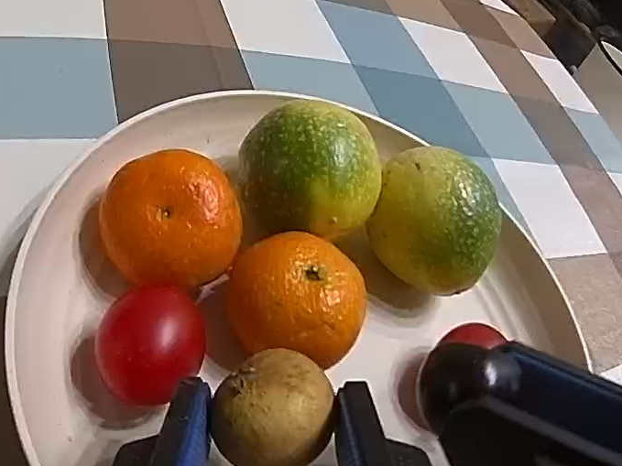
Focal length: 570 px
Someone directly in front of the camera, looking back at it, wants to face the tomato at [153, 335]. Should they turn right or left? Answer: Right.
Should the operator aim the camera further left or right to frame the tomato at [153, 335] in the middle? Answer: Left.
